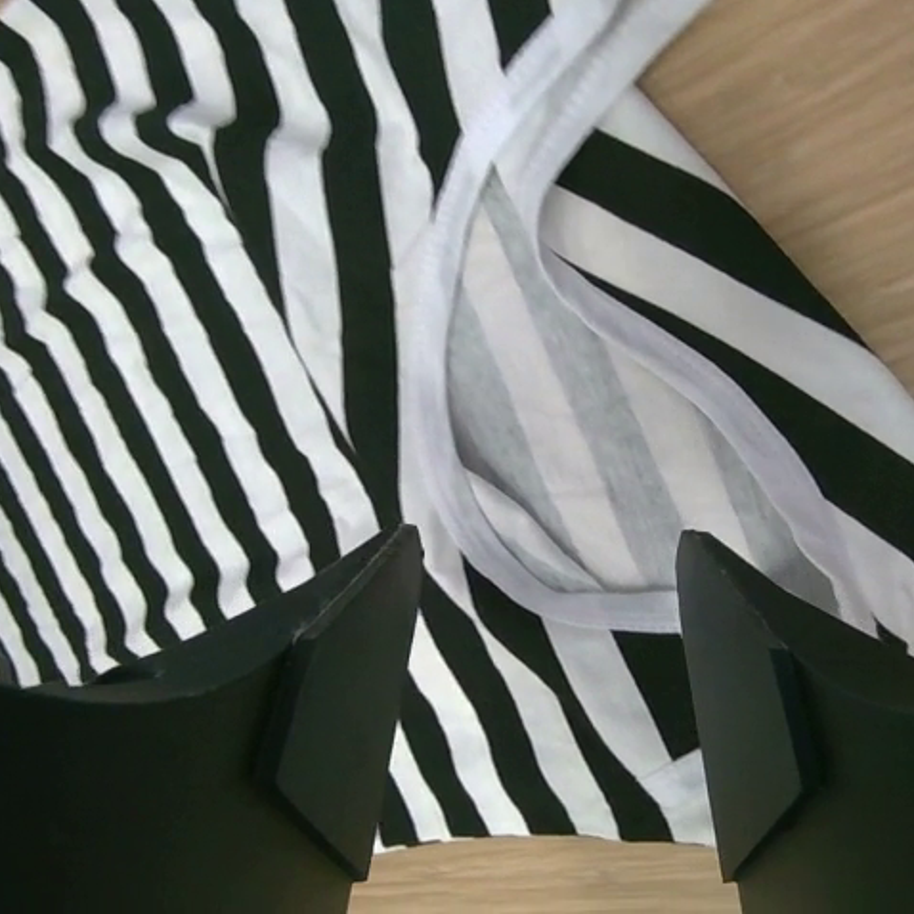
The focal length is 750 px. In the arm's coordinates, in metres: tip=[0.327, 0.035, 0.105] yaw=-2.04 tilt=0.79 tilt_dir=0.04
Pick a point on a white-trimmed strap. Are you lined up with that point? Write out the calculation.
White-trimmed strap: at (436, 341)
Spot straight below the gripper: (678, 460)
Offset right in the picture ≈ -0.083 m
Offset up in the picture ≈ 0.033 m
Picture right, in the arm's axes = (cos(yaw), sin(yaw)) = (cos(-2.04), sin(-2.04)) = (-0.452, -0.892)
Picture up, in the arm's axes = (-sin(yaw), cos(yaw)) = (0.892, -0.452)
Move = offset right · picture right + offset up · picture up = -0.083 · (-0.452, -0.892) + 0.033 · (0.892, -0.452) = (0.067, 0.059) m
Target = tip + move = (0.327, 0.035) + (0.067, 0.059) = (0.394, 0.094) m
Length of the move = √(0.067² + 0.059²) = 0.089 m
Lined up (within 0.02 m)? 0.089 ≥ 0.02, so no
